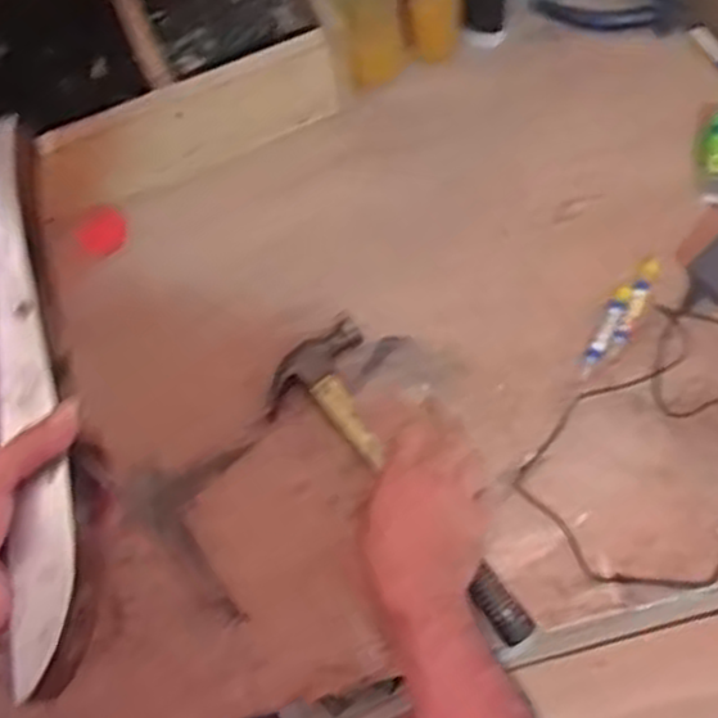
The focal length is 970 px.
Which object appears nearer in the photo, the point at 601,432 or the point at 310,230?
the point at 601,432

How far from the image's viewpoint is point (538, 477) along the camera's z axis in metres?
0.794

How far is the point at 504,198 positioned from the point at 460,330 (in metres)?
0.133

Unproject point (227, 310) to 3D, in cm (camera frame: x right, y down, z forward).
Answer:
(-11.6, -4.3, 86.5)

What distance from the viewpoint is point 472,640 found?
586 millimetres

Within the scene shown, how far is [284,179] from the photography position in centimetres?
89.8

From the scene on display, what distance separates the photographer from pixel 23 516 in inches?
22.21

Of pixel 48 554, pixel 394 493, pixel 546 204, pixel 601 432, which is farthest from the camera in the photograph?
pixel 546 204

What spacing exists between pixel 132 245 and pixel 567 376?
40.3cm

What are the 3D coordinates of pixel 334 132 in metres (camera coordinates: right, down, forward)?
(-0.023, -0.210, 0.905)

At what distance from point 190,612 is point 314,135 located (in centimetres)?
44.3

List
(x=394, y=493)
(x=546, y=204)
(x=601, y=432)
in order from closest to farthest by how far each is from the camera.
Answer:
(x=394, y=493), (x=601, y=432), (x=546, y=204)

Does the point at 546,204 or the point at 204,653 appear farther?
the point at 546,204

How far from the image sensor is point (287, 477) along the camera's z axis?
0.802 meters

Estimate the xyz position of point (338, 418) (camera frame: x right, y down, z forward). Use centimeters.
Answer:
(-1.7, 4.9, 80.7)

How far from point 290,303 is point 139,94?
21.7 cm

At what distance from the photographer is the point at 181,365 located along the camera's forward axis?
849mm

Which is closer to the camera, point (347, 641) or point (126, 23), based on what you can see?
point (347, 641)

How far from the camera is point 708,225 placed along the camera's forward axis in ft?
2.827

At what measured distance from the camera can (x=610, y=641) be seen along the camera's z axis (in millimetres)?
1449

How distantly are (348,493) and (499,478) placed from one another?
0.408 feet

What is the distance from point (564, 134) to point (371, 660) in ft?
1.652

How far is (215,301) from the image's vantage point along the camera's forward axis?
866 mm
